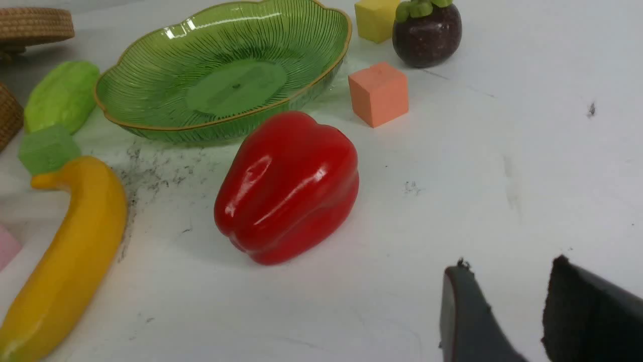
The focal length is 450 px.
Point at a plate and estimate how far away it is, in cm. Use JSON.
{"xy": [228, 68], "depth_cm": 50.4}
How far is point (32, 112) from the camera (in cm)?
42.5
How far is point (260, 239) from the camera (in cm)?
25.6
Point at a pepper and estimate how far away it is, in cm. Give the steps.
Location: (287, 196)
Endpoints: (255, 261), (321, 125)
Size in the image = sqrt((321 - 255)^2 + (261 - 125)^2) = 151 px
True size: about 9.0 cm
Distance = focal length * true size / size in the image = 450 * 9.0 / 151 = 26.8 cm
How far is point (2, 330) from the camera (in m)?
0.25
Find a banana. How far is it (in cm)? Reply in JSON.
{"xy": [52, 300], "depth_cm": 26.4}
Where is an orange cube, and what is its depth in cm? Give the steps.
Location: (378, 83)
Endpoints: (352, 104), (407, 83)
Size in the image = sqrt((407 - 352)^2 + (104 - 83)^2) = 59 px
True size: about 4.9 cm
Distance = focal length * true size / size in the image = 450 * 4.9 / 59 = 37.4 cm
